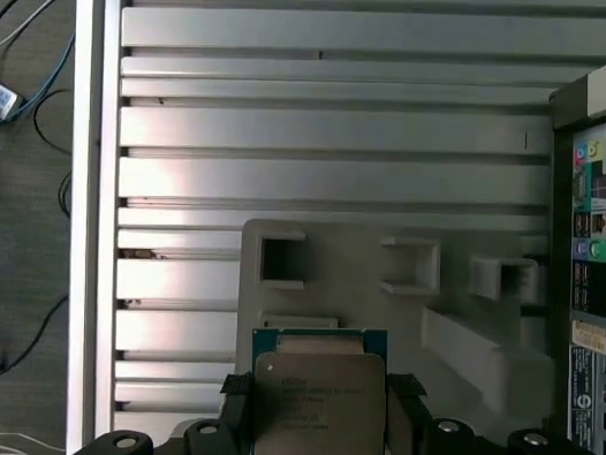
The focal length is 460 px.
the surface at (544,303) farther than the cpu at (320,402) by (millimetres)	217
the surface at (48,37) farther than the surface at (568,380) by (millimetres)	796
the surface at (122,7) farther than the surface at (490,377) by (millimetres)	127
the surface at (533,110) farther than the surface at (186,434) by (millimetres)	255
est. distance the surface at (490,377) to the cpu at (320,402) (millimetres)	117
